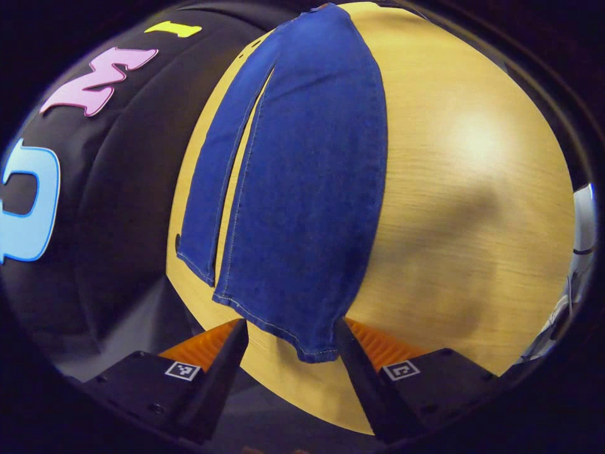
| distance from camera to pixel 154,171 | 43.7 centimeters |
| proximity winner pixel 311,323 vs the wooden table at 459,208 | The wooden table at 459,208 |
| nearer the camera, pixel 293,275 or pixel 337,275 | Pixel 337,275 |
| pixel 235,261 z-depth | 26.1 centimeters |
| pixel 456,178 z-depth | 11.1 centimeters |
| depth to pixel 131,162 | 35.9 centimeters |
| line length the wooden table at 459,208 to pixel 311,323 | 16.9 centimeters |
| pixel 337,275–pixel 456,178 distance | 13.0 centimeters |
